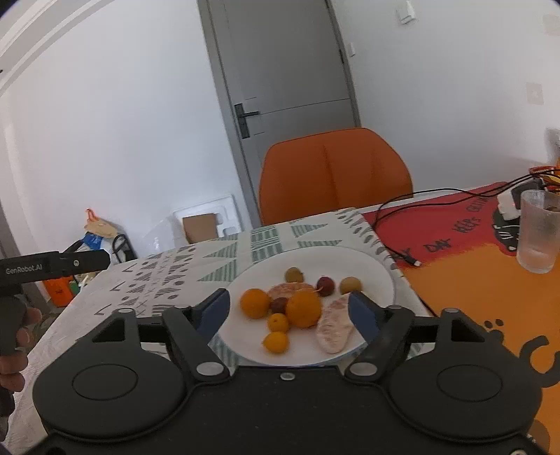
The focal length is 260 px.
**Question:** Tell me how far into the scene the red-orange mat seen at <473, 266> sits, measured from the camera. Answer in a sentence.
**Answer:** The scene depth at the red-orange mat seen at <473, 266> is 30 centimeters.

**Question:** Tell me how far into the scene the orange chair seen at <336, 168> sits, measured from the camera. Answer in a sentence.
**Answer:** The scene depth at the orange chair seen at <336, 168> is 81 centimeters.

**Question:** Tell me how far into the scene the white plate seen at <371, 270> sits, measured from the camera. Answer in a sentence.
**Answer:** The scene depth at the white plate seen at <371, 270> is 30 centimeters.

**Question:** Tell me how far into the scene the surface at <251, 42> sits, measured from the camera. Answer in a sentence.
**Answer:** The scene depth at the surface at <251, 42> is 137 centimeters.

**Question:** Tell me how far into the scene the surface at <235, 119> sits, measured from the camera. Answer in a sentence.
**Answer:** The scene depth at the surface at <235, 119> is 156 centimeters.

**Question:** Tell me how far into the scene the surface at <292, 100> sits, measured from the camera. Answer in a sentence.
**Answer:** The scene depth at the surface at <292, 100> is 155 centimeters.

